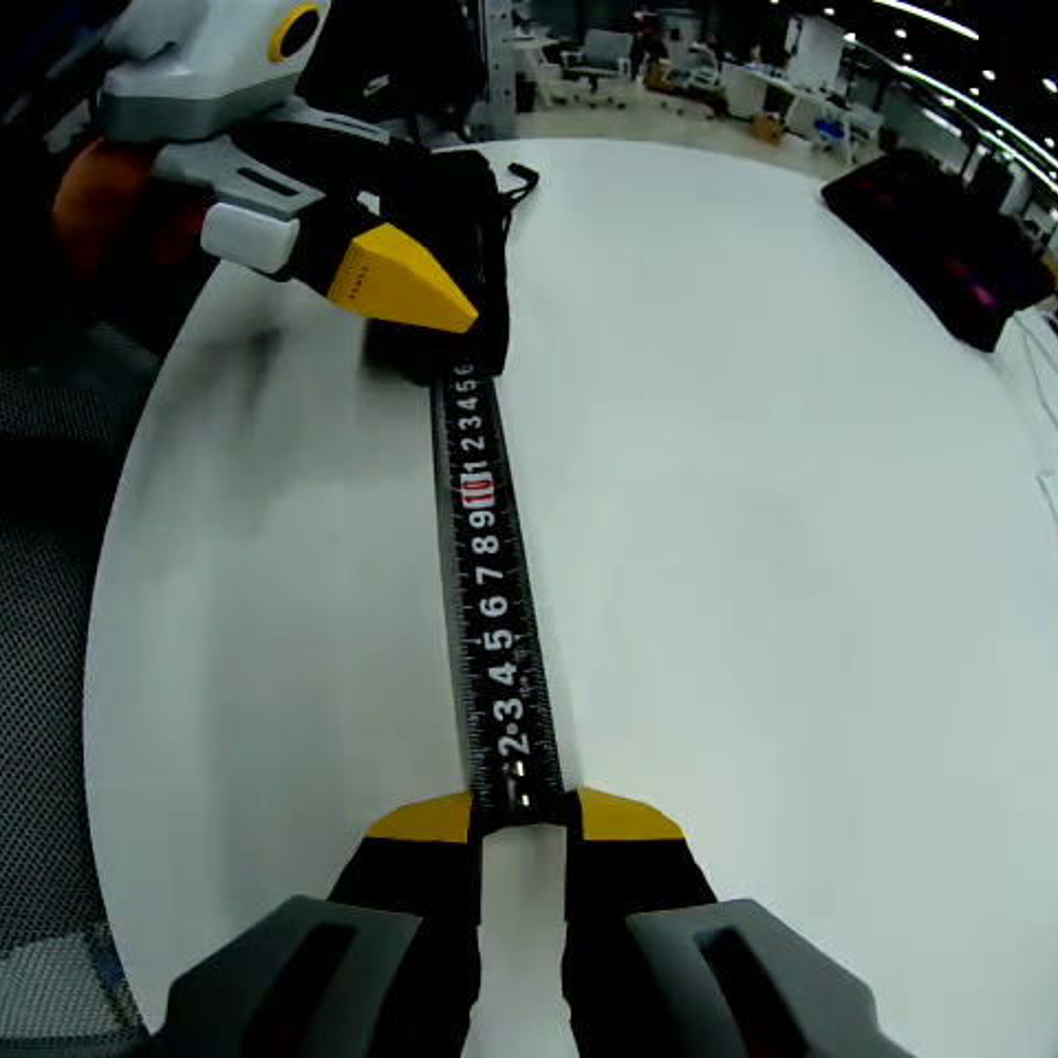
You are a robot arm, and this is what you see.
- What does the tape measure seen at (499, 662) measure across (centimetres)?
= 2.3
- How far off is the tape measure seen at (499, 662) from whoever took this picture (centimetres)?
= 11.9
